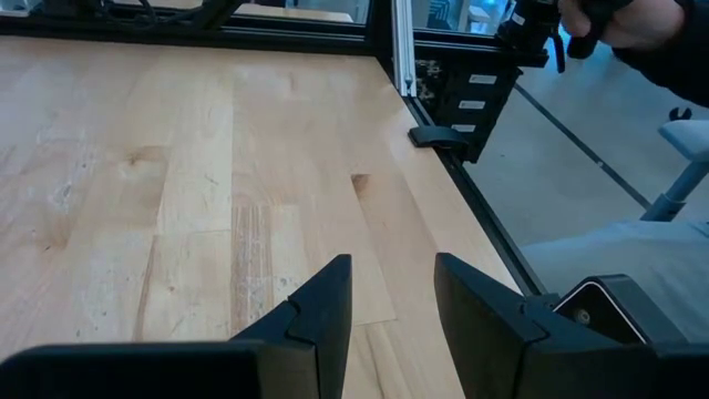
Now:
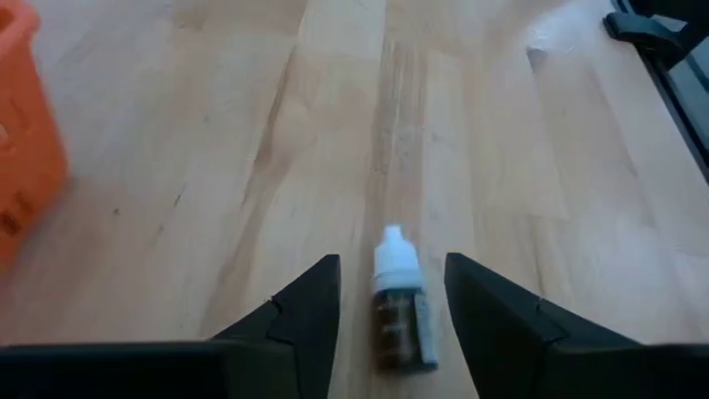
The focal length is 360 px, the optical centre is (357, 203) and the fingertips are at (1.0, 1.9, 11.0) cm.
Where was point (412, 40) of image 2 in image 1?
[256, 200]
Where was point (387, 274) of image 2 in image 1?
out of view
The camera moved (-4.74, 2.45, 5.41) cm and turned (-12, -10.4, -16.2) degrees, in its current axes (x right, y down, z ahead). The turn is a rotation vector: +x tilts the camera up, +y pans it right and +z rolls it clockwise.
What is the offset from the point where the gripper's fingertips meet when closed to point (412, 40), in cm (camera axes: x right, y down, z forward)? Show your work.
Same point in image 1: (256, 200)
Lens distortion: small
Without the rotation = (256, 200) rotated by (12, 10.4, 16.2) degrees = (337, 106)
Disparity in x = 337 - 412 = -75 px
Pixels from centre = 337 - 357 = -20 px
Depth = (focal length * move right - pixels from centre * move ahead) / disparity = (360 * (-4.74) - (-20) * 5.41) / (-75) = (-1706.4 - (-108.2)) / (-75) = -1598.2 / (-75) = 21.3 cm
Right of the camera = (x - centre x) * depth / focal length = (412 - 357) * 21.3 / 360 = 3.3 cm
Down from the camera = (y - centre y) * depth / focal length = (40 - 203) * 21.3 / 360 = -9.6 cm
Offset = (right, down, depth) - fingertips = (3.3, -9.6, 21.3) - (1.0, 1.9, 11.0) = (2.3, -11.5, 10.3) cm
Between the fingers? no
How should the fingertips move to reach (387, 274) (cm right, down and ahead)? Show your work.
Same point in image 1: out of view, so can't triangulate
Depth by eye ~ 11.5 cm
Right of the camera = (x - centre x) * depth / focal length = (387 - 357) * 11.5 / 360 = 1.0 cm
Down from the camera = (y - centre y) * depth / focal length = (274 - 203) * 11.5 / 360 = 2.3 cm
Offset = (right, down, depth) - fingertips = (1.0, 2.3, 11.5) - (1.0, 1.9, 11.0) = (0.0, 0.4, 0.5) cm
Between the fingers? yes
